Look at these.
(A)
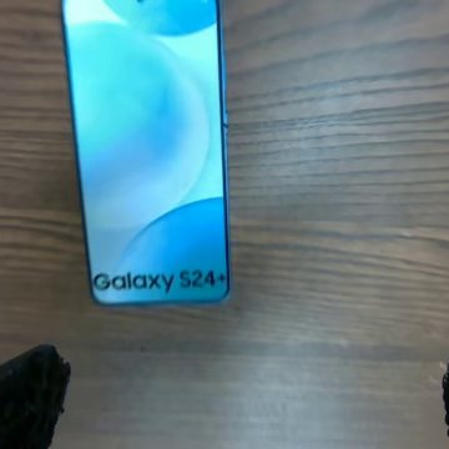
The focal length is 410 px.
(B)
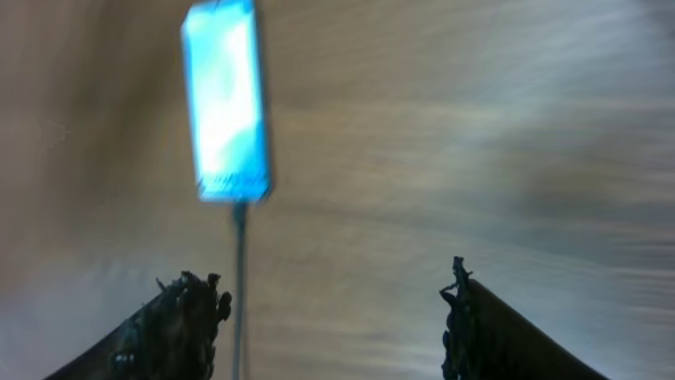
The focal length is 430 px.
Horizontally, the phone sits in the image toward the left.
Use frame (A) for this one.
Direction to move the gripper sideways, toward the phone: left.
